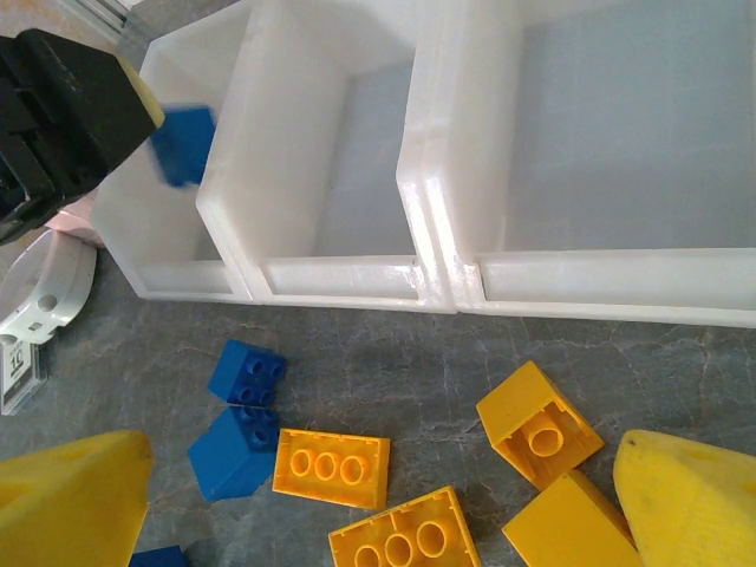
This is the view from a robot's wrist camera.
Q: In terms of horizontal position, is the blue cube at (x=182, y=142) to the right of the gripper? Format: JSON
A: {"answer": false}
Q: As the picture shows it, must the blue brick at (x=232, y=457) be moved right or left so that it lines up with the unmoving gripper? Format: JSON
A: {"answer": "right"}
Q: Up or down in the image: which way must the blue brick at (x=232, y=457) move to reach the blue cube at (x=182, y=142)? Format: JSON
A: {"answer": "up"}
